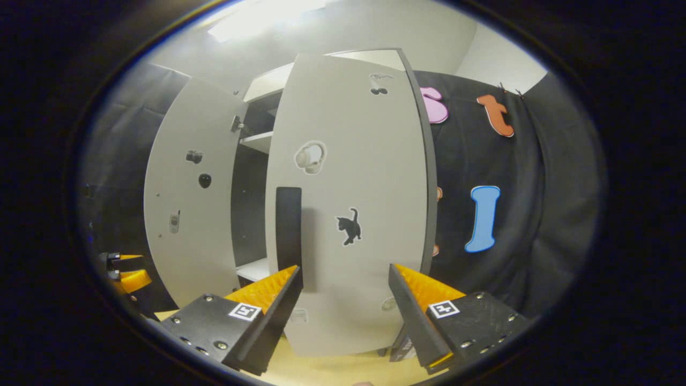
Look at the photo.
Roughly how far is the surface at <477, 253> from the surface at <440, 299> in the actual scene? Around 711 millimetres
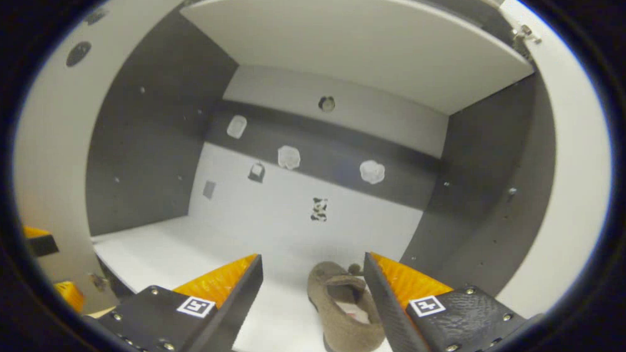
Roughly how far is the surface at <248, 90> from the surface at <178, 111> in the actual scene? Around 161 millimetres
